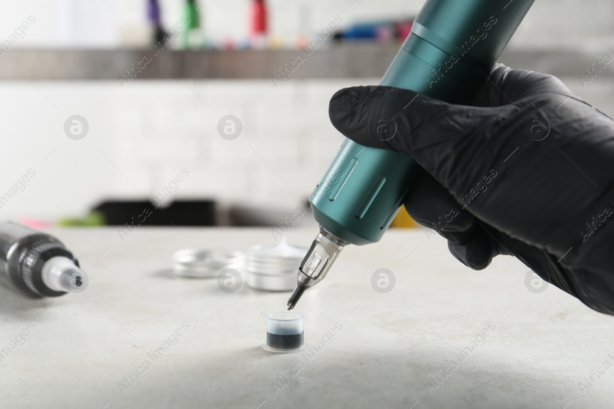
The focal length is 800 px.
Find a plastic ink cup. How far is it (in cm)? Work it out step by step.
Position in the image: (284, 332)
Edges: (279, 352), (289, 312)
Size in pixels = √((289 − 279)² + (352 − 312)²) = 41 px
Actual size ≈ 1.3 cm
Distance from the camera = focal length × actual size ÷ size in pixels = 800 × 1.3 ÷ 41 = 25.4 cm
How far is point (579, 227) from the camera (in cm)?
23.0
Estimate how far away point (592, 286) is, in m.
0.238
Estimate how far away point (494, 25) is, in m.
0.243
